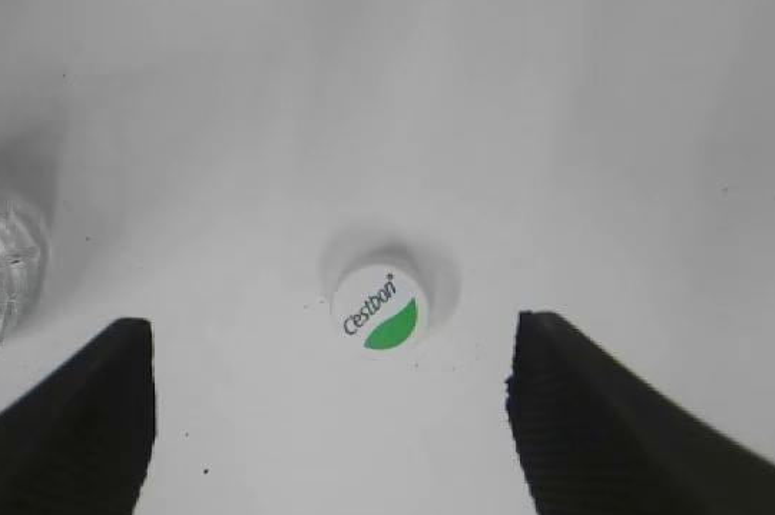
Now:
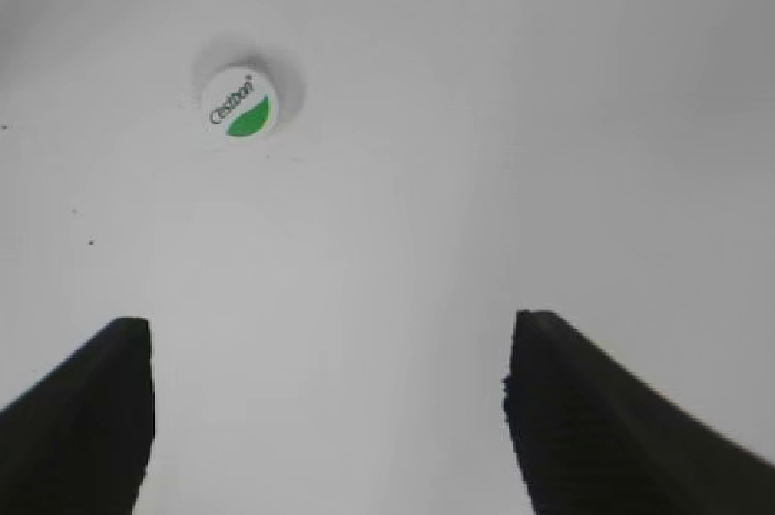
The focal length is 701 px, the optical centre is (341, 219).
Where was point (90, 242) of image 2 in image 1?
[205, 471]
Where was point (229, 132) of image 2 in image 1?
[368, 344]
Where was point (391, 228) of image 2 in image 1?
hidden
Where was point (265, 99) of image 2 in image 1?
[411, 303]
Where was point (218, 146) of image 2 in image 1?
[352, 353]
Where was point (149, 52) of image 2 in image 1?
[270, 243]
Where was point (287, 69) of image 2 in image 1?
[437, 258]
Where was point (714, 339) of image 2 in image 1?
out of view
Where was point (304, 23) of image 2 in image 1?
[458, 203]
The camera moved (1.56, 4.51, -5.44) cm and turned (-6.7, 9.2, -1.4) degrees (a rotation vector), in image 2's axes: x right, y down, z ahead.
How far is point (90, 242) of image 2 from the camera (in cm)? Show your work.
Match in image 1: (205, 471)
Lens distortion: small
With the camera's turn undone = (205, 471) rotated by (6.7, -9.2, 1.4) degrees = (85, 386)
Disparity in y = 386 − 242 = 144 px
Pixels from centre = 386 − 219 = 167 px
Depth = (focal length × move down − pixels from centre × move ahead) / disparity = (701 × 4.51 − 167 × (-5.44)) / 144 = (3161.51 − (-908.48)) / 144 = 4069.99 / 144 = 28.3 cm
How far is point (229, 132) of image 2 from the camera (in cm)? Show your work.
Match in image 1: (368, 344)
Lens distortion: small
With the camera's turn undone = (368, 344) rotated by (6.7, -9.2, 1.4) degrees = (253, 260)
Disparity in y = 260 − 132 = 128 px
Pixels from centre = 260 − 219 = 41 px
Depth = (focal length × move down − pixels from centre × move ahead) / disparity = (701 × 4.51 − 41 × (-5.44)) / 128 = (3161.51 − (-223.04)) / 128 = 3384.55 / 128 = 26.4 cm
